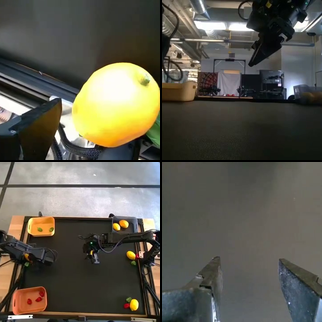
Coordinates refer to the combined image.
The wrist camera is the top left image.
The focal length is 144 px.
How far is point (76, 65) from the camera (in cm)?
14.1
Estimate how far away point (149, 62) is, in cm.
11.0
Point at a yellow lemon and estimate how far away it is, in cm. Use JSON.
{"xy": [117, 109], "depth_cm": 8.7}
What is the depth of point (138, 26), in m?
0.09
